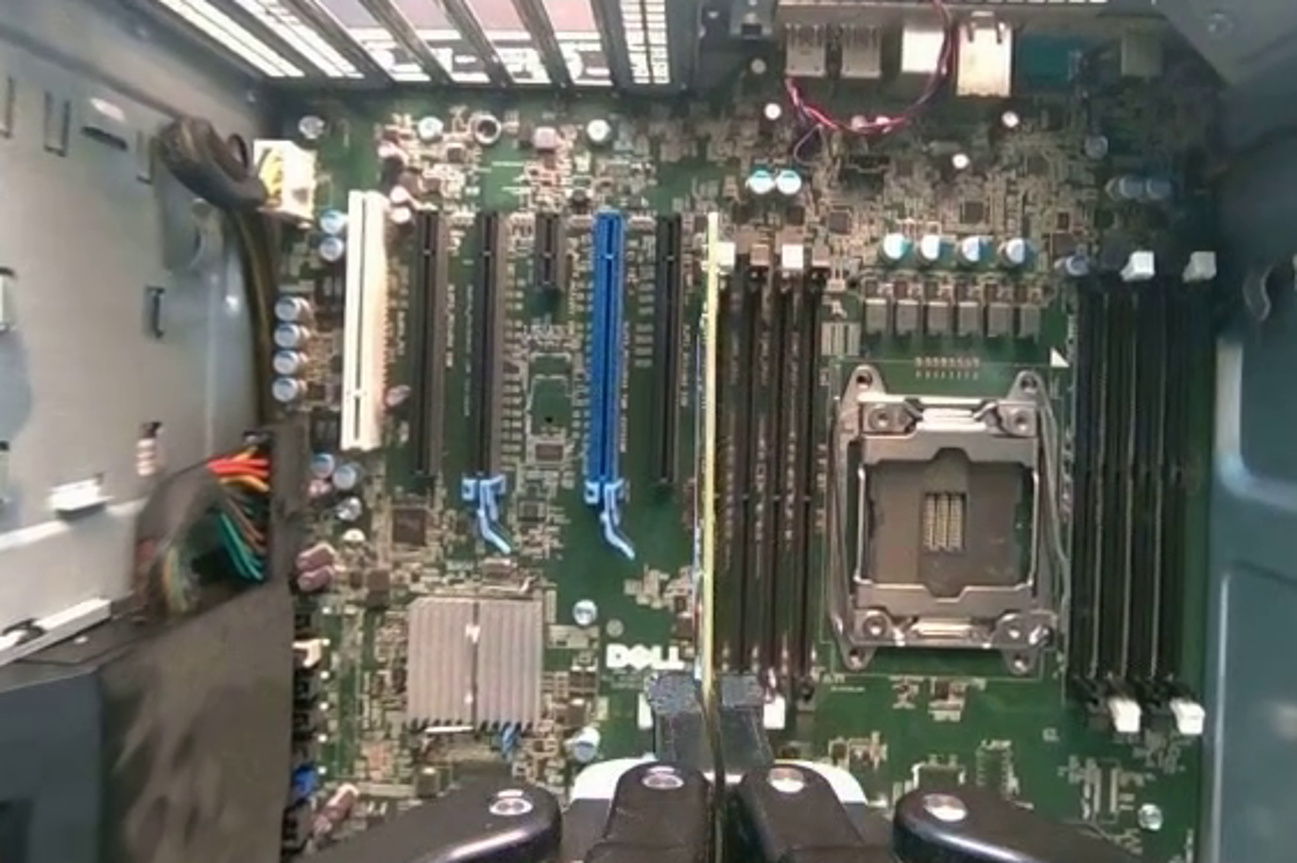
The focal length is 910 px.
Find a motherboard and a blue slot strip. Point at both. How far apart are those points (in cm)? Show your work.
Motherboard: at (928, 529), depth ≈ 31.2 cm
Blue slot strip: at (605, 492), depth ≈ 30.3 cm
Gap in the image plane ≈ 11.1 cm
Depth gap = 31.2 - 30.3 = 0.9 cm
Distance = sqrt(gap in the image plane^2 + depth gap^2) = sqrt(11.1^2 + 0.9^2) = 11.1 cm
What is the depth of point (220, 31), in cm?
26.2
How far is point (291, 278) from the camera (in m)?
0.319
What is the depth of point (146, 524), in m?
0.251
